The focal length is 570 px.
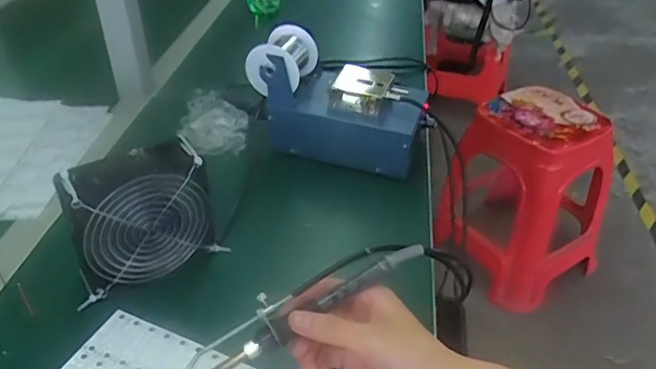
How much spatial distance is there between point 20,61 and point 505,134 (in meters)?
1.011

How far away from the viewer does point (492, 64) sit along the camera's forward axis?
2246 mm

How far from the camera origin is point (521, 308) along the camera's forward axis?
149.4 centimetres

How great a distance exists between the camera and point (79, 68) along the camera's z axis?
31.09 inches

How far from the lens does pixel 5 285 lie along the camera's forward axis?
527mm

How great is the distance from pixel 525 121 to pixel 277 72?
0.956 metres

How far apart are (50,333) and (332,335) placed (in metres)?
0.253

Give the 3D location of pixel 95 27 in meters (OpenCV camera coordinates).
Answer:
(-0.306, -0.207, 0.750)

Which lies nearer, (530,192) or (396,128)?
(396,128)

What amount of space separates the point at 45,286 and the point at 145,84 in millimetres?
373

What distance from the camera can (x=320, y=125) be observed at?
2.176ft

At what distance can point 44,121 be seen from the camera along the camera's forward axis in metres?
0.778

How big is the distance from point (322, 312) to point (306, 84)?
0.372 m

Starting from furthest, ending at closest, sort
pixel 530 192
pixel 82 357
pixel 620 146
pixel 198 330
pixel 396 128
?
pixel 620 146, pixel 530 192, pixel 396 128, pixel 198 330, pixel 82 357

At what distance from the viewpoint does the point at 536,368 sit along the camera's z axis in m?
1.376

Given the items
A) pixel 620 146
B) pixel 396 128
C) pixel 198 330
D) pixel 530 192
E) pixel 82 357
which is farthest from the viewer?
pixel 620 146

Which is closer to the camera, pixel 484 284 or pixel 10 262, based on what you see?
pixel 10 262

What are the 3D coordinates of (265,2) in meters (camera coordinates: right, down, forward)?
(-0.124, -0.362, 1.128)

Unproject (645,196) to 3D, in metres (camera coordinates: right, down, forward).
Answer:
(1.112, 0.041, 1.990)

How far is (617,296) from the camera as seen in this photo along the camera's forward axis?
1.549m

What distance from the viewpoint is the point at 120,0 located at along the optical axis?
738mm

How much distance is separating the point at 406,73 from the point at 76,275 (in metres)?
0.624

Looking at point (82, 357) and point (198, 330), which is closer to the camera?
point (82, 357)
